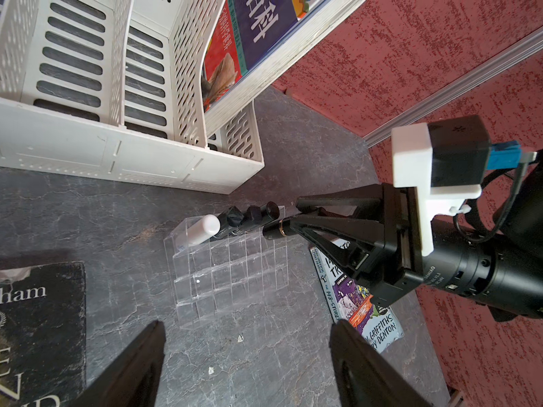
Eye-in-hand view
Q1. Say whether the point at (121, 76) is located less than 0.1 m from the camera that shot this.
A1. No

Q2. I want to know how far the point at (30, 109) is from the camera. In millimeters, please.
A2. 140 mm

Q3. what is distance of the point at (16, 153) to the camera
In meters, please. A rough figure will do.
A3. 0.17 m

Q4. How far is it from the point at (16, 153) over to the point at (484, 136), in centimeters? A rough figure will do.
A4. 33 cm

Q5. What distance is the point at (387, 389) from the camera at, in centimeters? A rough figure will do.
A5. 6 cm

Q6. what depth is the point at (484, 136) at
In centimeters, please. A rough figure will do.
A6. 14 cm

